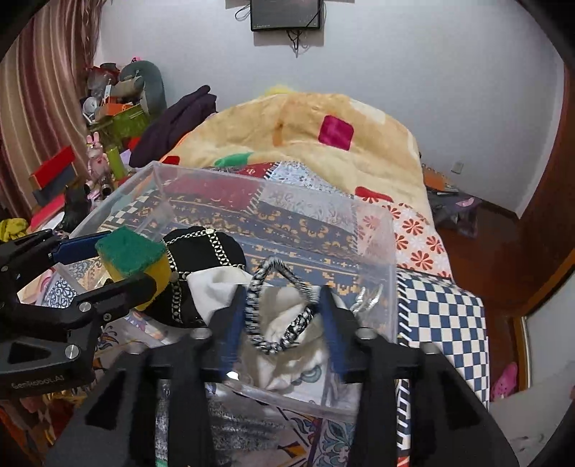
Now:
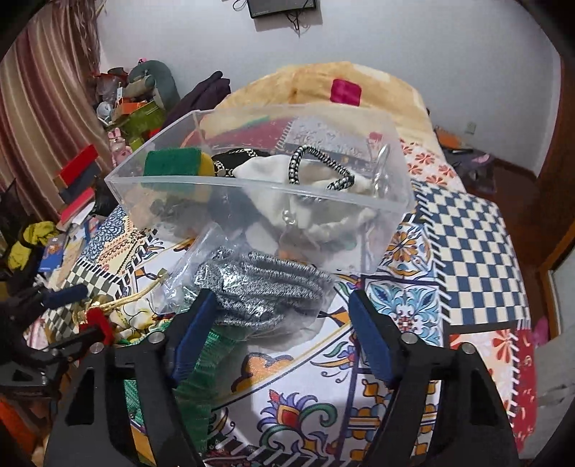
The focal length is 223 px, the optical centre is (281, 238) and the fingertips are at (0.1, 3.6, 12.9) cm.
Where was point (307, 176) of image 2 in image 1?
[269, 310]
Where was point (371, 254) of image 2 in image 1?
[335, 387]
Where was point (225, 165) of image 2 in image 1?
[178, 265]
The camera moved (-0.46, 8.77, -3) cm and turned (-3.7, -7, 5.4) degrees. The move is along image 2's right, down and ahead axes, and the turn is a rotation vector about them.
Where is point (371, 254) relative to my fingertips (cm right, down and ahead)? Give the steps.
In image 1: (335, 387)
Lens distortion: too large to triangulate
Depth by eye ≈ 13.6 cm
Right of the camera ≈ 5.9 cm
Down from the camera ≈ 1.1 cm
Offset = (right, down, depth) − fingertips = (5.9, 1.1, 13.6) − (0.1, 3.6, 12.9) = (5.8, -2.5, 0.7) cm
Would closing now pinch that exact spot? no
